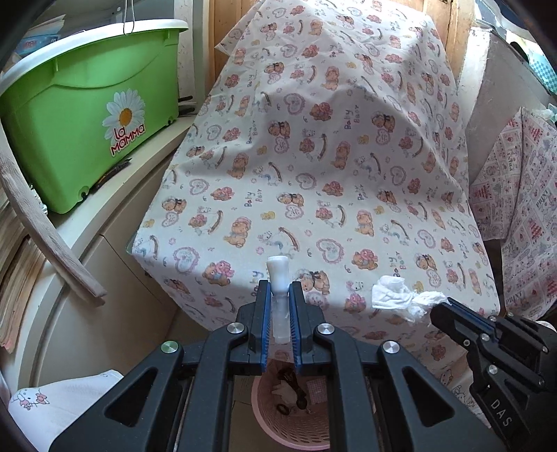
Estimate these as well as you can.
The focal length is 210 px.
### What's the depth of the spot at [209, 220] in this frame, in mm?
265 millimetres

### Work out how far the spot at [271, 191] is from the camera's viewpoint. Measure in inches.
12.2 inches

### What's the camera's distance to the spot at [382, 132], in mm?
277 millimetres

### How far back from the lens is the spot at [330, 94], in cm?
26.0 centimetres

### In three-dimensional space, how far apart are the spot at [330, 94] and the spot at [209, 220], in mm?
250 millimetres

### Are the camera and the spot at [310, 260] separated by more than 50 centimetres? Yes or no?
No

